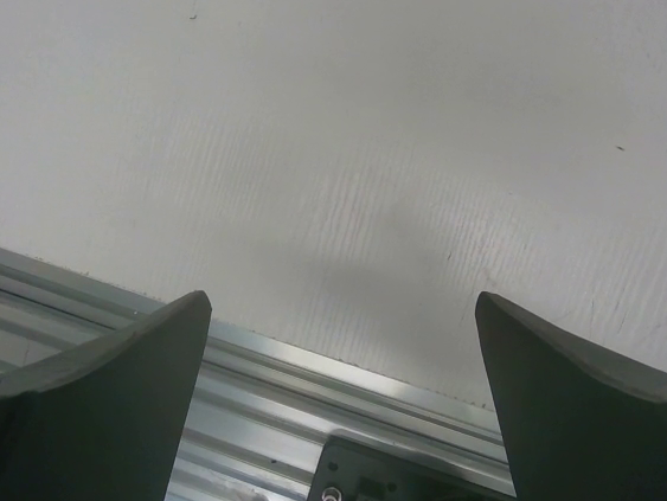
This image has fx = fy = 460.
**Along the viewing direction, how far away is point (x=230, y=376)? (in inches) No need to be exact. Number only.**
12

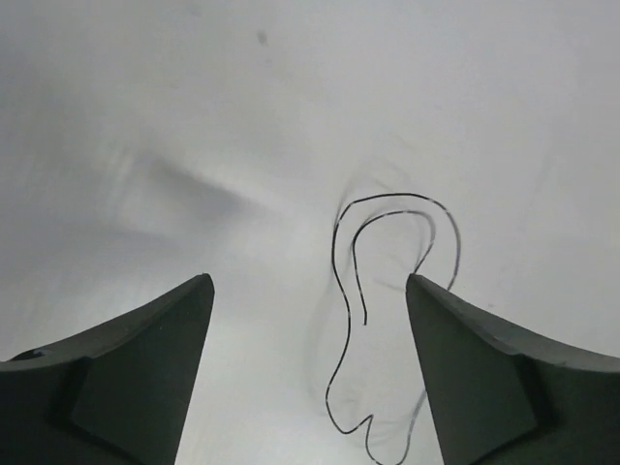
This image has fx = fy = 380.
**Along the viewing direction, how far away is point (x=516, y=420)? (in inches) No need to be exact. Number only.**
3

